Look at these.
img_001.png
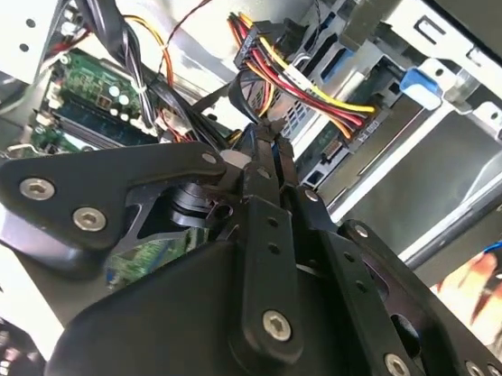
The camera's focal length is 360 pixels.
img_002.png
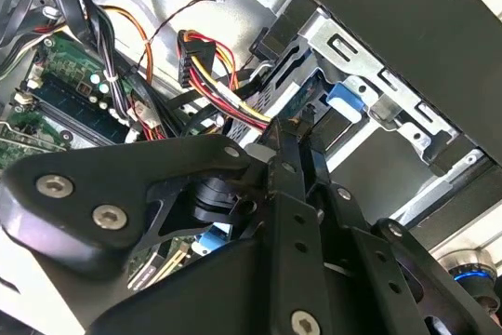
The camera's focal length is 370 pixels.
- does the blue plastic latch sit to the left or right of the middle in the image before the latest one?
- right
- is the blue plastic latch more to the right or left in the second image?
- right
